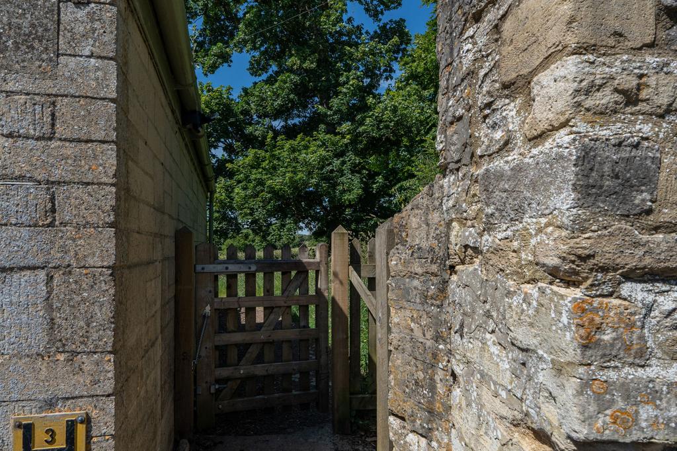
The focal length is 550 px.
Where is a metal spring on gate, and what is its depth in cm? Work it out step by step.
Position in the image: (201, 335)
Endpoints: (194, 370), (208, 305)
Apparent size = √((208 - 194)² + (370 - 305)²) = 66 px
Actual size ≈ 43.3 cm
Depth = focal length × actual size / apparent size = 550 × 43.3 / 66 = 360.8 cm
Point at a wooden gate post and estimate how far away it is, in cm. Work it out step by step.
Position in the image: (184, 332)
Endpoints: (182, 438), (186, 227)
Apparent size = √((186 - 182)² + (438 - 227)²) = 211 px
Actual size ≈ 128.8 cm
Depth = focal length × actual size / apparent size = 550 × 128.8 / 211 = 335.7 cm
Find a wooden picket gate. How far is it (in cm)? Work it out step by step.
Position in the image: (260, 330)
Endpoints: (250, 409), (272, 246)
Apparent size = √((272 - 250)² + (409 - 246)²) = 164 px
Actual size ≈ 115.0 cm
Depth = focal length × actual size / apparent size = 550 × 115.0 / 164 = 385.7 cm
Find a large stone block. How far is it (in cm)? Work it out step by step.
Position in the image: (574, 179)
Endpoints: (480, 193), (659, 166)
Apparent size = √((659 - 480)² + (193 - 166)²) = 181 px
Actual size ≈ 44.9 cm
Depth = focal length × actual size / apparent size = 550 × 44.9 / 181 = 136.4 cm
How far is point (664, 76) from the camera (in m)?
1.385
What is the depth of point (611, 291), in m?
1.366
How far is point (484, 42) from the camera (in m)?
1.709
